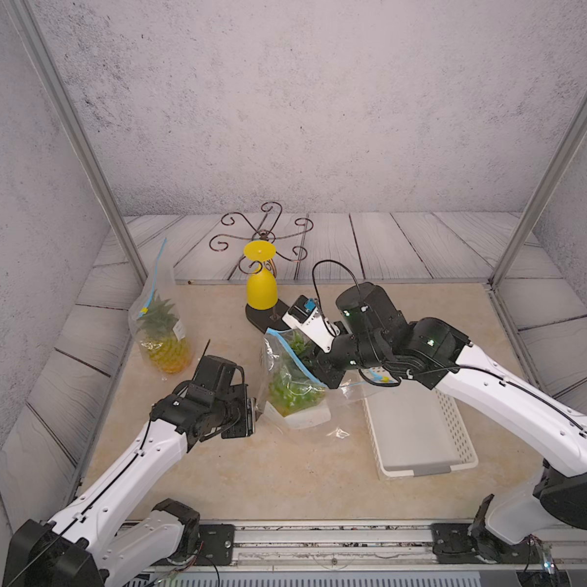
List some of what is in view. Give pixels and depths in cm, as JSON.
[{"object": "white perforated plastic basket", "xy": [412, 432], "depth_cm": 87.8}, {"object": "yellow plastic wine glass", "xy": [261, 285], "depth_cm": 89.7}, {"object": "copper wire glass stand", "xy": [265, 314], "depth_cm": 111.8}]
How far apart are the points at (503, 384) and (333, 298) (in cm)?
77.9
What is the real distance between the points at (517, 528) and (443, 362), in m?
0.35
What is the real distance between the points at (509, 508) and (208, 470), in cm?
60.8
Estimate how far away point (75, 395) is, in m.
0.88
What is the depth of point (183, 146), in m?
0.93
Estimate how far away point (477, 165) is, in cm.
96.7
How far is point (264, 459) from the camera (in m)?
0.86
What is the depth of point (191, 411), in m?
0.57
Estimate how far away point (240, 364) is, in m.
0.68
